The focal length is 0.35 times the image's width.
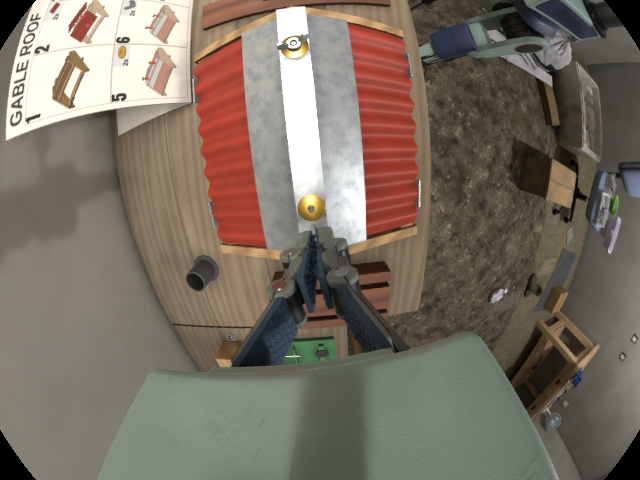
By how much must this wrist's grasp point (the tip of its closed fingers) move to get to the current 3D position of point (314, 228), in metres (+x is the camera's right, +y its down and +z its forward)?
(-0.002, -0.018, 0.005)

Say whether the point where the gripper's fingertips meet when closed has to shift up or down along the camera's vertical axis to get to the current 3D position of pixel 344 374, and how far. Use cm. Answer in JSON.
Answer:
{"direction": "down", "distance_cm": 1.8}

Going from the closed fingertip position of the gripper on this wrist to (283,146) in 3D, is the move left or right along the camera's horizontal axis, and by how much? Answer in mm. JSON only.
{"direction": "left", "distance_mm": 37}

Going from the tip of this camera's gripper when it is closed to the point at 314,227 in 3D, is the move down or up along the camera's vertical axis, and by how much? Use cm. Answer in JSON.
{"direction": "up", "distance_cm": 1.9}

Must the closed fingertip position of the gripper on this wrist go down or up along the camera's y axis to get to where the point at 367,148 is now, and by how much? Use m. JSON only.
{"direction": "up", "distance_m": 0.117}

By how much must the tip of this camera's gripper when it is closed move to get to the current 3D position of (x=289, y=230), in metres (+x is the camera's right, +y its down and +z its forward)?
(-0.034, -0.020, 0.092)

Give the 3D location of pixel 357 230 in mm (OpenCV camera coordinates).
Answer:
(46, -12, 274)

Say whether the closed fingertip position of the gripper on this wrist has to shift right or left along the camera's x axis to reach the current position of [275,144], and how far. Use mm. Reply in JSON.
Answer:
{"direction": "left", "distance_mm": 46}

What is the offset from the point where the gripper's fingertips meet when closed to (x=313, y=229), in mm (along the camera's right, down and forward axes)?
(-3, -17, 5)

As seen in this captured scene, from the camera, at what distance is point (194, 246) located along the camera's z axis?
37.7 cm

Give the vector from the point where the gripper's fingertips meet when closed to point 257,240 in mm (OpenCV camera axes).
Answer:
(-82, -9, 123)

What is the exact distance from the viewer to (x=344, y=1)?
21.1 centimetres

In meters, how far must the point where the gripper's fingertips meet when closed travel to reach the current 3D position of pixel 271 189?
0.117

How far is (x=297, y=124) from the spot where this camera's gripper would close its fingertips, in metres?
0.126

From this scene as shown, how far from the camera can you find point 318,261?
0.129 m

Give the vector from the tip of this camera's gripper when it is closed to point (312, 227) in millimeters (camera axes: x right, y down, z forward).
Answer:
(-4, -19, 6)

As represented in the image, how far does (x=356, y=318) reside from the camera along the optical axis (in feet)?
0.274
